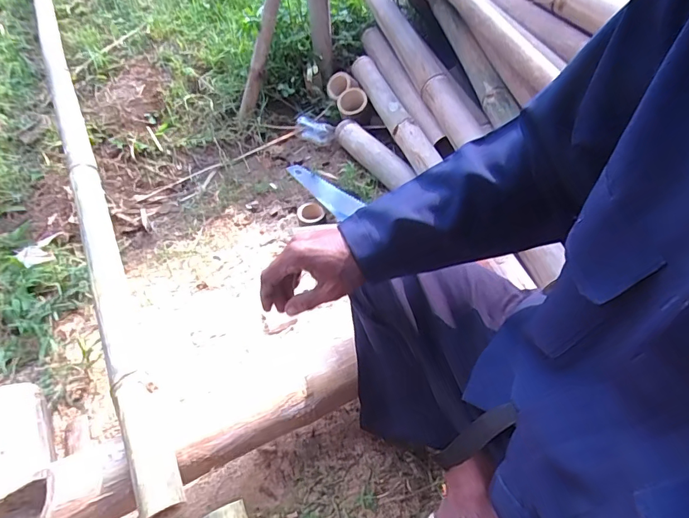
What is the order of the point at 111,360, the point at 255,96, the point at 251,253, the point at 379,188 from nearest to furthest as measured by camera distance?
the point at 111,360
the point at 251,253
the point at 379,188
the point at 255,96

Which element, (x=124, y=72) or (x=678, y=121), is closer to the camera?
(x=678, y=121)

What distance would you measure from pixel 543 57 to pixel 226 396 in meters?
0.807

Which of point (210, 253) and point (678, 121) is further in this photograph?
point (210, 253)

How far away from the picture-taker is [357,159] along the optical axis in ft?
3.615

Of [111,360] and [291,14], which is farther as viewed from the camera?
[291,14]

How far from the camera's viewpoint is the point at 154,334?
30.83 inches

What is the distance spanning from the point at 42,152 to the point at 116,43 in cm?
47.9

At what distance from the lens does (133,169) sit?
1.086 metres

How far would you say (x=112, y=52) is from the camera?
133.0cm

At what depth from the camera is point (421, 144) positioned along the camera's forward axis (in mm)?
942

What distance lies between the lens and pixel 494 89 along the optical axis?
3.019 ft

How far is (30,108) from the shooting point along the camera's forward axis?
1.198m

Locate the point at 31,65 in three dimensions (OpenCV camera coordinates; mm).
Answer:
(-959, -593, 1328)

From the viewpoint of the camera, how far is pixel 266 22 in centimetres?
103.9

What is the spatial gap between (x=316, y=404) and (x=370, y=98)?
2.607ft

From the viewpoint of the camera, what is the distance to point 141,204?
102.9 centimetres

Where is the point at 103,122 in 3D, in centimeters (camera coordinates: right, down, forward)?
(-64.1, -36.3, 115.6)

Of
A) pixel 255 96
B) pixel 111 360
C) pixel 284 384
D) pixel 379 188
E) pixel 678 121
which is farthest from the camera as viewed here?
pixel 255 96

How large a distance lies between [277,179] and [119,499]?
757 millimetres

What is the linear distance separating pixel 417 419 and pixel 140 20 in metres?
1.474

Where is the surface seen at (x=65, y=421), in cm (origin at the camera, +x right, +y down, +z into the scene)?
(-43.9, 25.6, 68.2)

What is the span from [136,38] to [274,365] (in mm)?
1171
